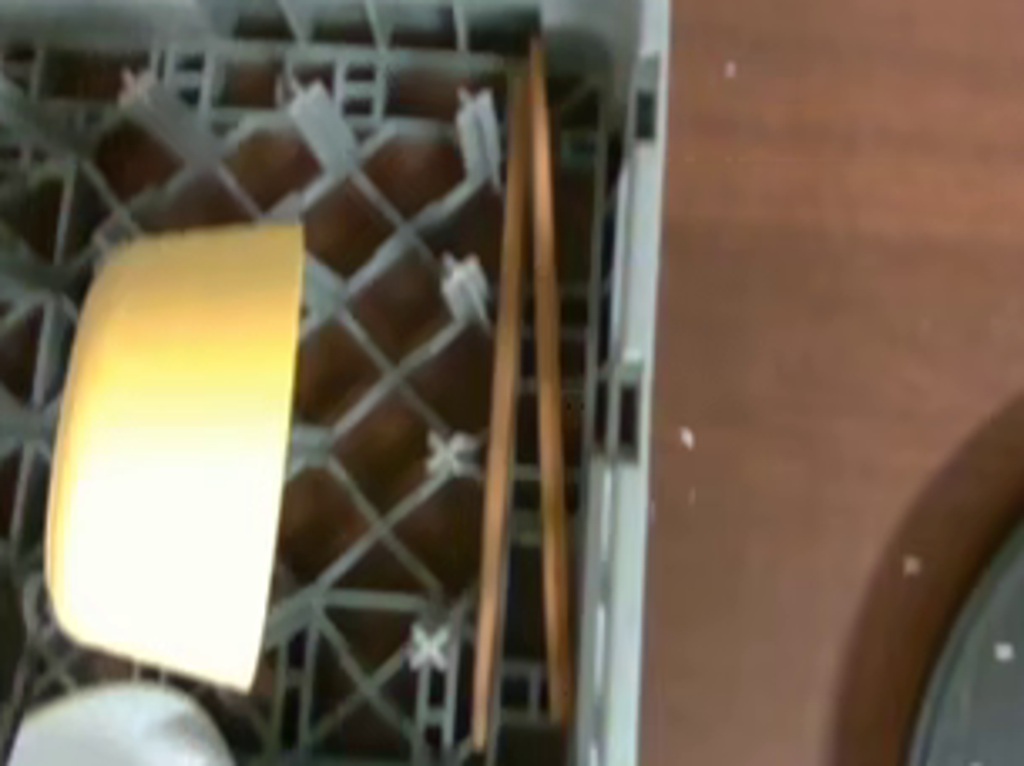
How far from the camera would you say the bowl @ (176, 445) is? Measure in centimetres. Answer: 24.0 cm.
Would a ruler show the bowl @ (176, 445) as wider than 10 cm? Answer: No.
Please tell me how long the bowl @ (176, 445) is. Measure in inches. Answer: 4.1 in.
